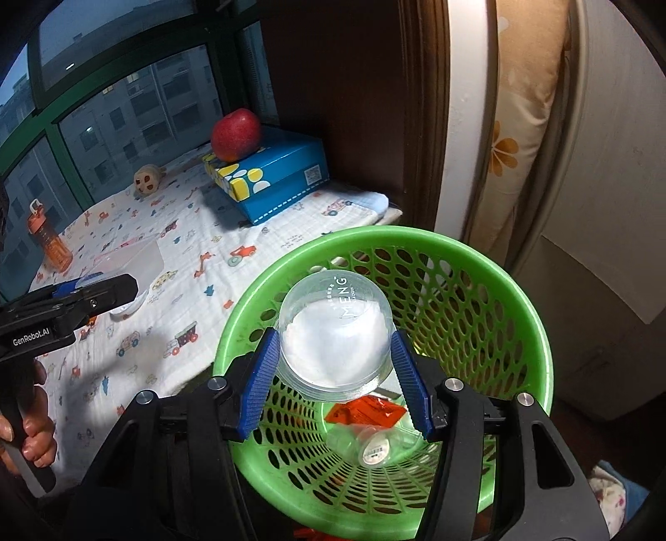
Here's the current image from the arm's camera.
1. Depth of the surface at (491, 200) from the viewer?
around 0.527 metres
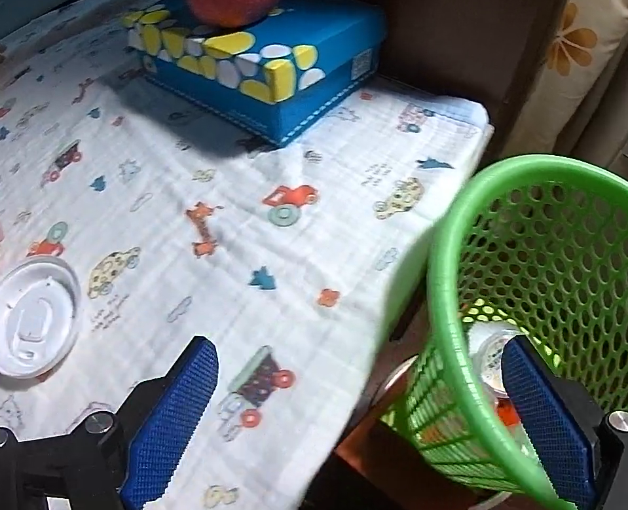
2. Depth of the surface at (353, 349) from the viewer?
around 0.230 metres
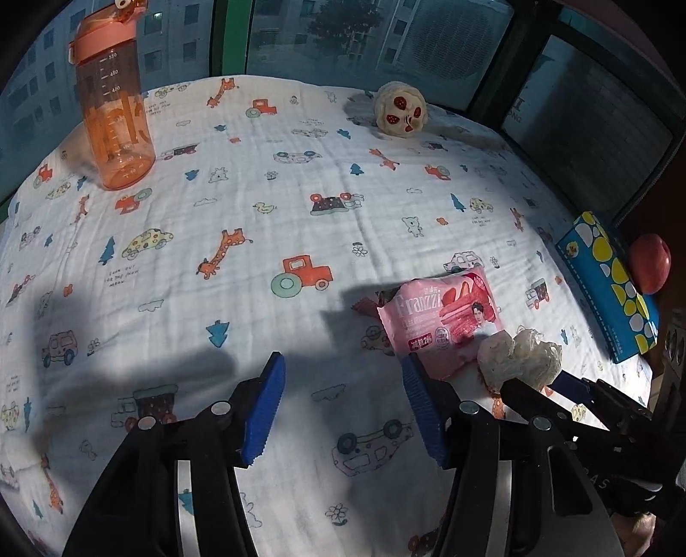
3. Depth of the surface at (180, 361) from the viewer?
around 0.139 metres
